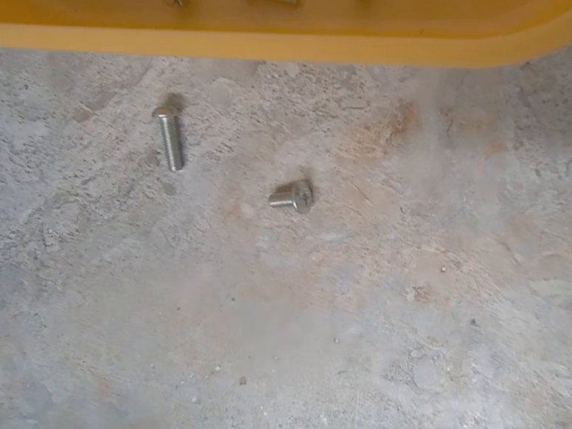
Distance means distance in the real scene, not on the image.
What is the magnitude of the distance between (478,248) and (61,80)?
0.601 ft

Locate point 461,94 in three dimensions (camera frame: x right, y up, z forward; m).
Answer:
(0.064, 0.040, 0.169)

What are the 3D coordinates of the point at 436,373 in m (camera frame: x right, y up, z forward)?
(0.061, -0.060, 0.192)

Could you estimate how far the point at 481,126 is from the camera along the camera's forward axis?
0.552 ft

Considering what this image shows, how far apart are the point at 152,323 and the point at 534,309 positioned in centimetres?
16.3

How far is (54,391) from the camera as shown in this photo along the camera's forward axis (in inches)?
10.64

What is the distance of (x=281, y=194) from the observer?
20.2cm

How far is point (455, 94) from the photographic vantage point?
0.170m

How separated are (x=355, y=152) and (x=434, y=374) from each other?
3.48 inches

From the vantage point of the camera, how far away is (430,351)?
192 mm

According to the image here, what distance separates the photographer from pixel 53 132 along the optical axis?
0.242m

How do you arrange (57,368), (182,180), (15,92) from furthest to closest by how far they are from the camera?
(57,368), (15,92), (182,180)

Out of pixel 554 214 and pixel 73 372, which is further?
pixel 73 372

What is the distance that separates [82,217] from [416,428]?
16.7cm

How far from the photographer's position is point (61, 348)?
0.864ft

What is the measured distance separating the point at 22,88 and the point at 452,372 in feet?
0.694

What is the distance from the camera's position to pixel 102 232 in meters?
0.242

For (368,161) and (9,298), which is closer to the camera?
(368,161)

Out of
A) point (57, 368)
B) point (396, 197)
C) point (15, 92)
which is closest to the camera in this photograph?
point (396, 197)

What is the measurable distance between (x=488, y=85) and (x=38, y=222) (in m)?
0.203

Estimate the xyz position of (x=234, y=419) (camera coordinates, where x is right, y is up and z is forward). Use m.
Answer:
(-0.019, -0.084, 0.234)

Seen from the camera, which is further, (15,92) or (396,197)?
(15,92)

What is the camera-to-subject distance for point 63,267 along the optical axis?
0.254 metres
